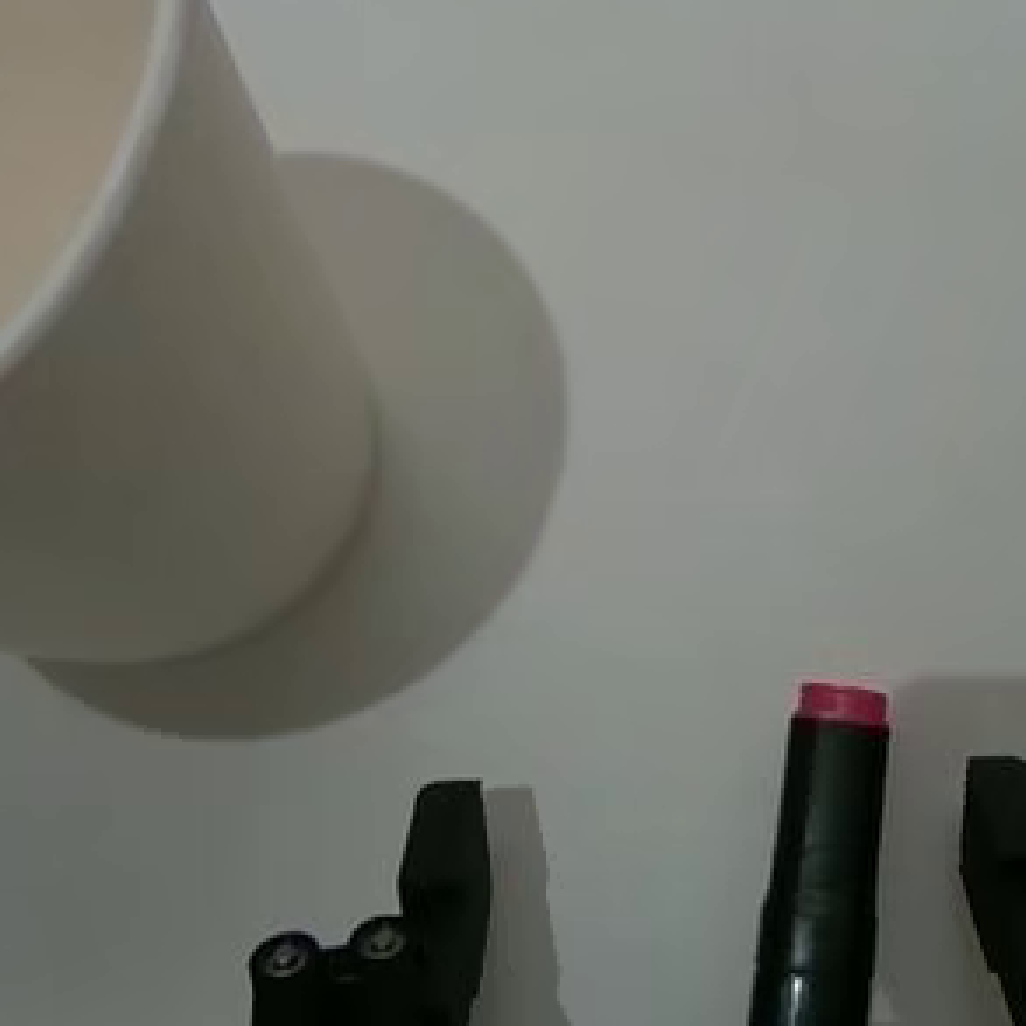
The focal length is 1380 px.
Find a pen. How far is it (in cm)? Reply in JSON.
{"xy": [824, 891], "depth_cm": 18.0}
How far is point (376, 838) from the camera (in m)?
0.20
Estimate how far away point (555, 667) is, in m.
0.21
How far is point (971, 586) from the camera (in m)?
0.21
